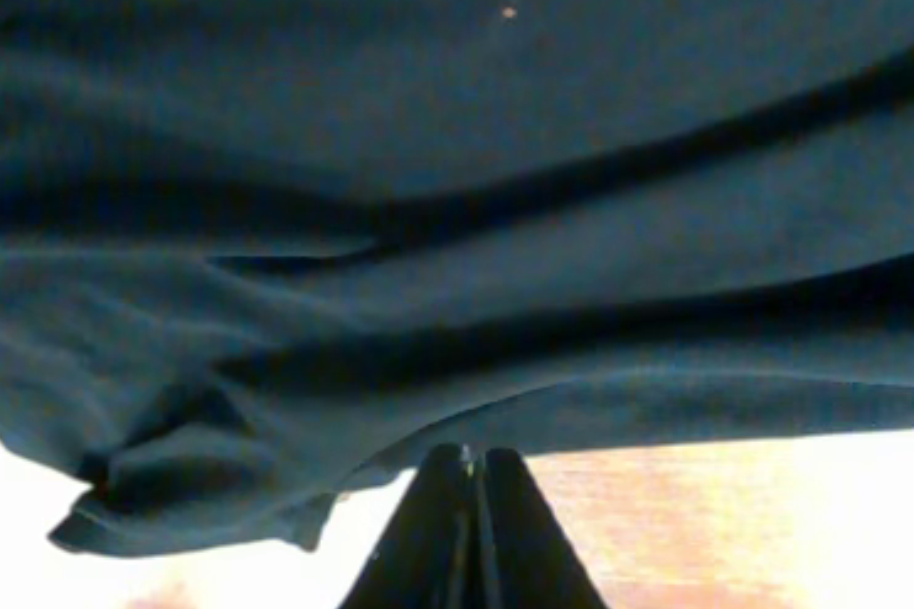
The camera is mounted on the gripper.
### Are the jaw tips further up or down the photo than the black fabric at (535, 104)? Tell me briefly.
The jaw tips are further down in the photo.

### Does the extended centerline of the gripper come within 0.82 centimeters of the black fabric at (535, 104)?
no

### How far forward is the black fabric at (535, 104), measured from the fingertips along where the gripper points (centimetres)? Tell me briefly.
Still 15.9 centimeters.

